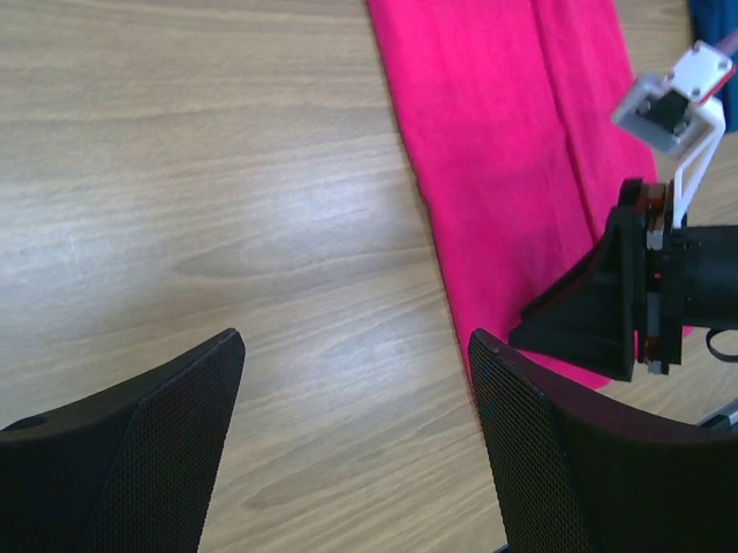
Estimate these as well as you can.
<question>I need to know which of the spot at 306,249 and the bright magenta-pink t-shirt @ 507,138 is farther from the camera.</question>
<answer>the bright magenta-pink t-shirt @ 507,138</answer>
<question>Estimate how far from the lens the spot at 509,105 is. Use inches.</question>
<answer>12.9 inches</answer>
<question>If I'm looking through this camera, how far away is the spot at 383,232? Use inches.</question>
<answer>11.3 inches</answer>
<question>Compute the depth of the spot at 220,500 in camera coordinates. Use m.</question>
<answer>0.243 metres</answer>
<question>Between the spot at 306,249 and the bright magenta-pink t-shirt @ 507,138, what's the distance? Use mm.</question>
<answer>174 millimetres</answer>
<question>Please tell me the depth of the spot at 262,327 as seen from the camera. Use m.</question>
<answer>0.254 metres</answer>
